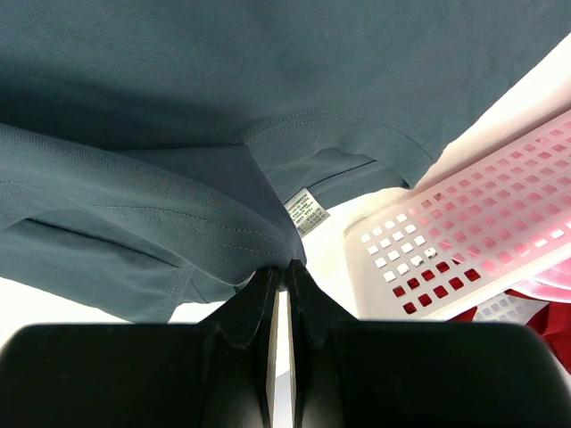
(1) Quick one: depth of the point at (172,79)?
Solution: 6.1in.
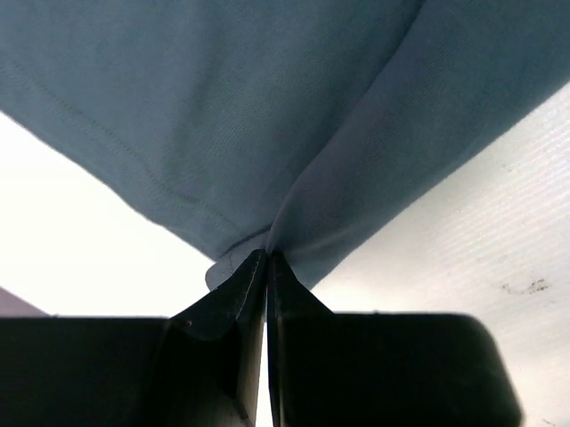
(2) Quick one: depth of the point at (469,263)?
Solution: 5.8in.
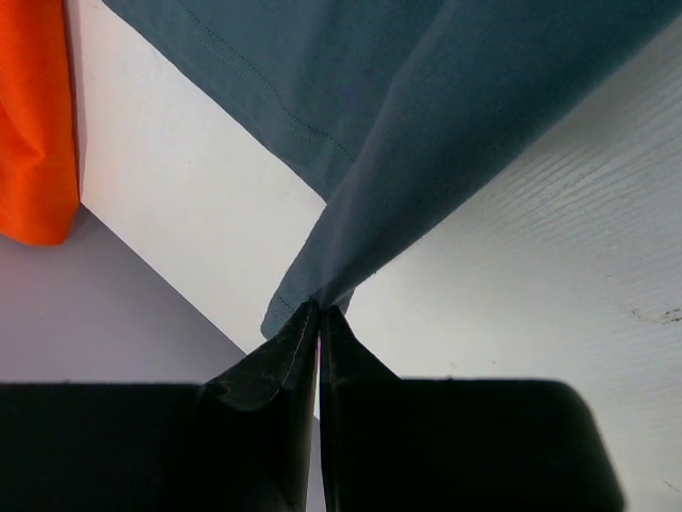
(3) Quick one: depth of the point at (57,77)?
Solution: 9.3in.
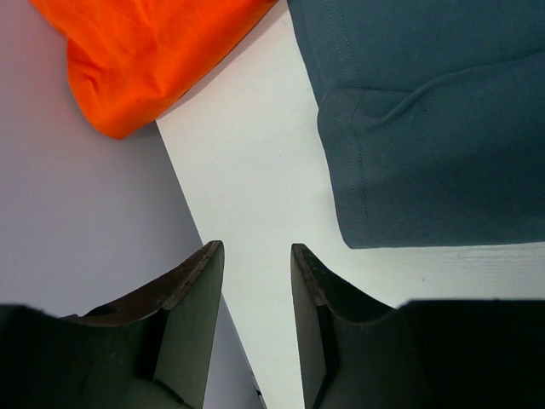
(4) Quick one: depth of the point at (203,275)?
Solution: 4.2in.
